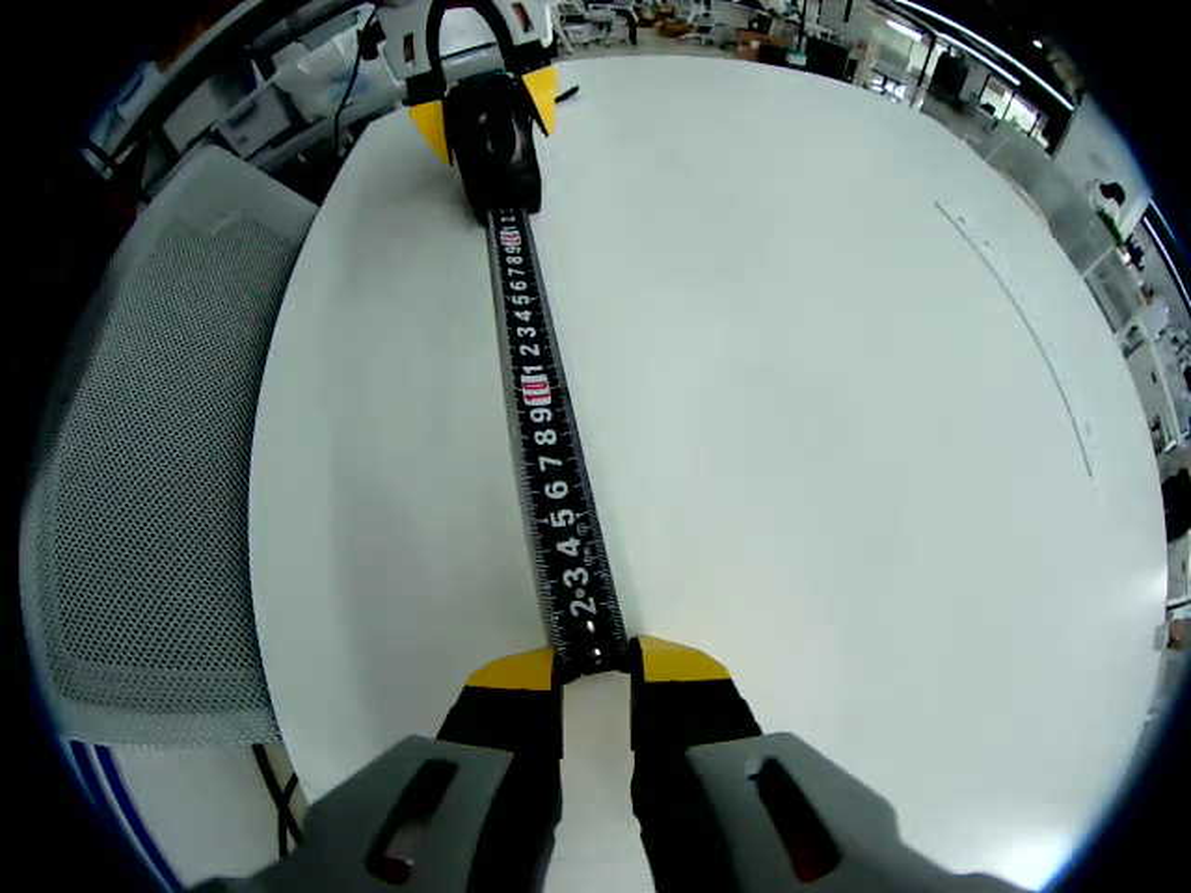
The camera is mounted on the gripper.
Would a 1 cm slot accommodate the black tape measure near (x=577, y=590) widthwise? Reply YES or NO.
NO.
